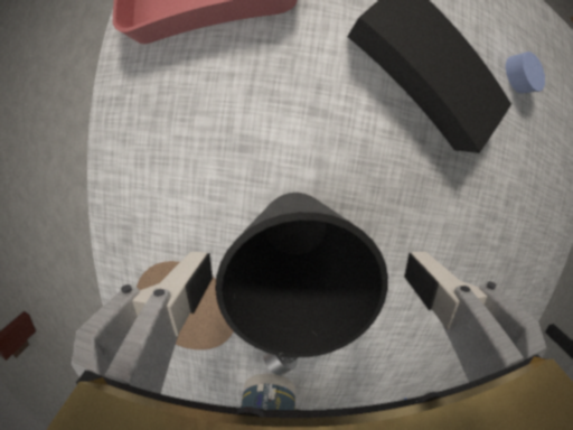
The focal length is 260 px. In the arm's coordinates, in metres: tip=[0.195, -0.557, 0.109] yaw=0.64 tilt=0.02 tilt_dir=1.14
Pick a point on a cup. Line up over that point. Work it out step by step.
Cup: pixel (301, 280)
Going straight down, the gripper lands at: (302, 222)
Gap right in the image ≈ -0.001 m
Gap up in the image ≈ -0.030 m
Image right, in the arm's axes = (cos(yaw), sin(yaw)) = (cos(0.64), sin(0.64)) = (0.802, 0.597)
Image up, in the arm's axes = (-sin(yaw), cos(yaw)) = (-0.597, 0.802)
Move = gap right · image right + gap up · image up = -0.001 · (0.802, 0.597) + (-0.030) · (-0.597, 0.802) = (0.017, -0.025) m
New position = tip + move = (0.195, -0.557) + (0.017, -0.025) = (0.212, -0.582) m
Length of the move = √(0.017² + (-0.025)²) = 0.030 m
Lined up before moving (within 0.02 m)? 0.030 ≥ 0.02, so no
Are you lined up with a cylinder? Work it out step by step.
Cylinder: pixel (525, 73)
Going straight down, the gripper lands at: (302, 222)
Gap right in the image ≈ 0.204 m
Gap up in the image ≈ 0.146 m
Image right, in the arm's axes = (cos(yaw), sin(yaw)) = (cos(0.64), sin(0.64)) = (0.802, 0.597)
Image up, in the arm's axes = (-sin(yaw), cos(yaw)) = (-0.597, 0.802)
Move = gap right · image right + gap up · image up = 0.204 · (0.802, 0.597) + 0.146 · (-0.597, 0.802) = (0.076, 0.239) m
New position = tip + move = (0.195, -0.557) + (0.076, 0.239) = (0.271, -0.318) m
Length of the move = √(0.076² + 0.239²) = 0.251 m
Lined up (within 0.02 m)? 0.251 ≥ 0.02, so no
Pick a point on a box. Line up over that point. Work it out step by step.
Box: pixel (434, 68)
Going straight down, the gripper lands at: (302, 222)
Gap right in the image ≈ 0.087 m
Gap up in the image ≈ 0.116 m
Image right, in the arm's axes = (cos(yaw), sin(yaw)) = (cos(0.64), sin(0.64)) = (0.802, 0.597)
Image up, in the arm's axes = (-sin(yaw), cos(yaw)) = (-0.597, 0.802)
Move = gap right · image right + gap up · image up = 0.087 · (0.802, 0.597) + 0.116 · (-0.597, 0.802) = (0.001, 0.145) m
New position = tip + move = (0.195, -0.557) + (0.001, 0.145) = (0.196, -0.412) m
Length of the move = √(0.001² + 0.145²) = 0.145 m
Lined up before moving (within 0.02 m)? 0.145 ≥ 0.02, so no
